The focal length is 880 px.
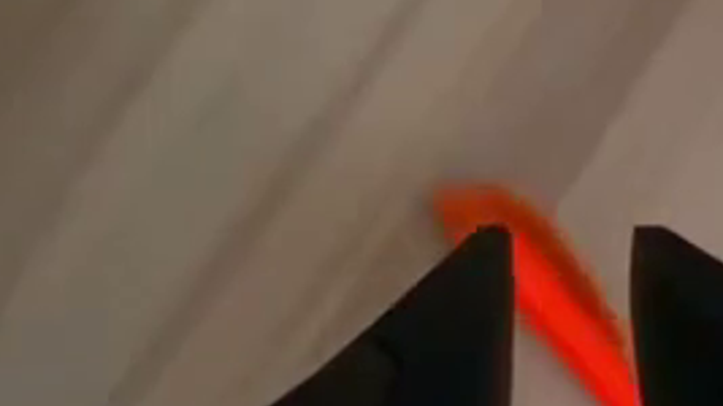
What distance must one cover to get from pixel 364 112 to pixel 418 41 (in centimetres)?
1.9

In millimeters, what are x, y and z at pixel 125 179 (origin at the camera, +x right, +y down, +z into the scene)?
(-44, -5, 178)

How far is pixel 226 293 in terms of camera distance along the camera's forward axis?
181mm

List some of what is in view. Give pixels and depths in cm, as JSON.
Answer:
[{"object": "orange crayon", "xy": [564, 323], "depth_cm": 18.3}]

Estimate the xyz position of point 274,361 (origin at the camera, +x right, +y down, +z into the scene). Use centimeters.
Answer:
(-1.6, 3.1, 18.3)

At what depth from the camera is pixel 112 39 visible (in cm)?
17.6

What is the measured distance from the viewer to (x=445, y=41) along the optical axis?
18.4cm

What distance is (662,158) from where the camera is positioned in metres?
0.191

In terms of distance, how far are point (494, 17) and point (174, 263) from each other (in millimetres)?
82

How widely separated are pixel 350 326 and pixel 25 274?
62 mm

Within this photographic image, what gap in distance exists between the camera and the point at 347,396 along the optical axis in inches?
2.62

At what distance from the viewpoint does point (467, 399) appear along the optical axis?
0.225ft

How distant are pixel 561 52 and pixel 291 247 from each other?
7.1 centimetres

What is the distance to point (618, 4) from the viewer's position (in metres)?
0.188

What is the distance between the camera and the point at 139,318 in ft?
0.589
